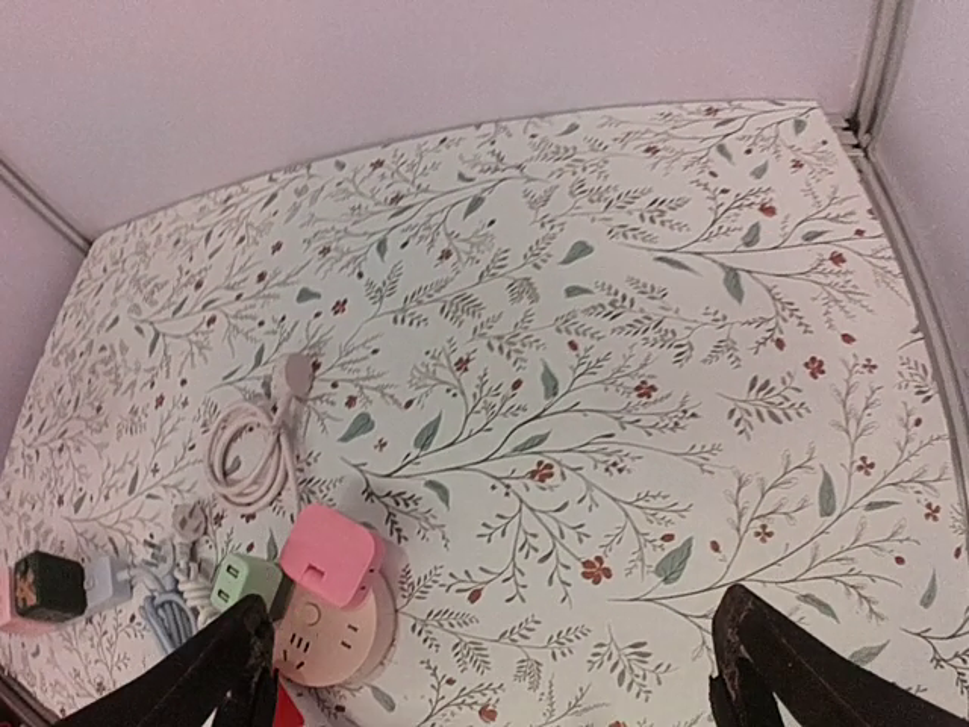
Prompt: How much lateral travel brings the tool tip in line with the pink plug?
Response: left: 3.9 in

Prompt: Estimate the straight-line distance from the gripper tips to the round pink socket.
Response: 10.2 in

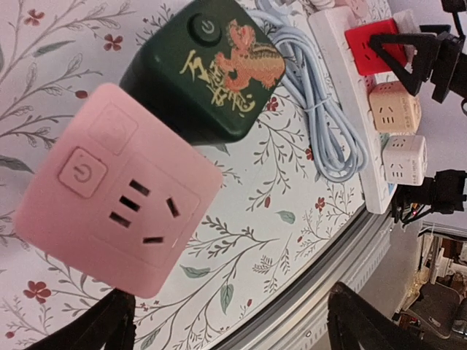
Prompt: How much lateral travel brings the tool tip in line with the loose pink cube socket at x=117, y=189?
Response: left: 1.4 in

Prompt: Estimate the straight-line distance from the gripper tips to the dark green cube at x=204, y=69.
Response: 3.6 in

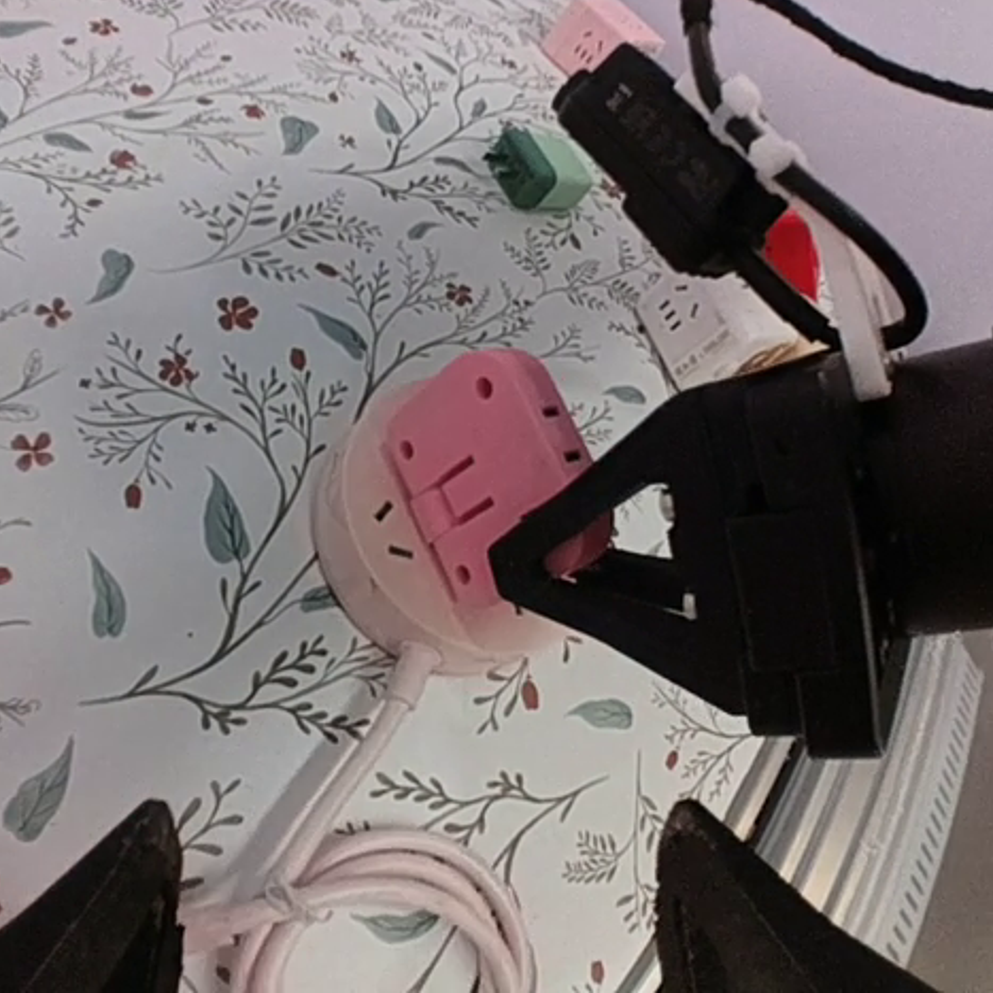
Prompt: How much lateral travel brings the tool tip in line with the plug at x=468, y=473?
Response: right: 0.5 in

Prompt: Estimate the straight-line distance from the gripper tips to the socket at x=373, y=558.
Response: 5.0 in

